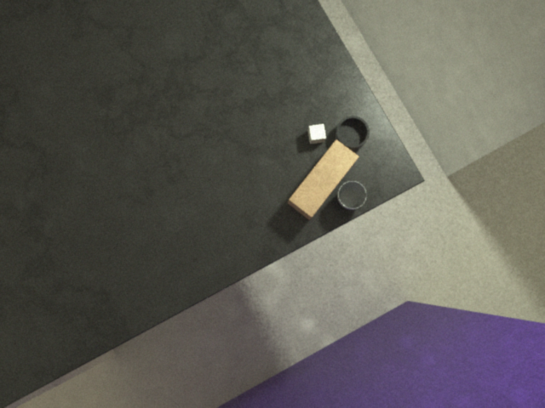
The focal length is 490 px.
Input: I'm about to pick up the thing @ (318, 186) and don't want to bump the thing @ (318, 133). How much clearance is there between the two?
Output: 1.9 cm
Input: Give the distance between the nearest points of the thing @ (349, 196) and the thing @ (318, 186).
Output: 0.8 cm
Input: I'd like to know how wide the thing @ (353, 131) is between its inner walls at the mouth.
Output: 5.8 cm
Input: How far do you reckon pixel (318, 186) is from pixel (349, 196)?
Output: 8.2 cm
